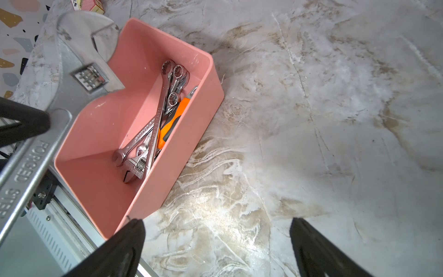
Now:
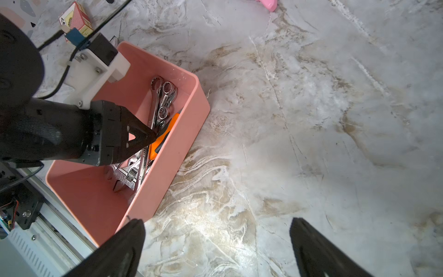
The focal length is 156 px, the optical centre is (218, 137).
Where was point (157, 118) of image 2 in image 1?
[166, 105]
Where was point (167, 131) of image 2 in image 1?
[175, 117]
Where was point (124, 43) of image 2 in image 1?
[133, 20]
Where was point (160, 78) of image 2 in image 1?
[171, 62]
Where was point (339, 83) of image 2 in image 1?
[381, 68]
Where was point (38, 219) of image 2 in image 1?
[52, 200]
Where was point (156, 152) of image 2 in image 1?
[164, 141]
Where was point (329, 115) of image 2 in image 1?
[365, 107]
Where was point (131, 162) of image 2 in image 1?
[140, 150]
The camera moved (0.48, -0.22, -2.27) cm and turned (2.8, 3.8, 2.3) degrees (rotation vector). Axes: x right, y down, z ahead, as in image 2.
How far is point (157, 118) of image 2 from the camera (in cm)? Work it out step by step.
Same point in image 1: (166, 105)
Lens distortion: small
Without the rotation = (166, 105) rotated by (-2.8, -3.8, -2.3) degrees = (154, 115)
Parallax in x = 154 - 157 = -3 px, too small to triangulate
Estimated depth ≈ 28.0 cm
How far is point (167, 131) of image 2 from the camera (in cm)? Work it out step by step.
Same point in image 1: (175, 117)
Lens distortion: small
Without the rotation = (175, 117) rotated by (-2.8, -3.8, -2.3) degrees = (163, 126)
Parallax in y = 126 - 131 = -5 px, too small to triangulate
Estimated depth ≈ 26.1 cm
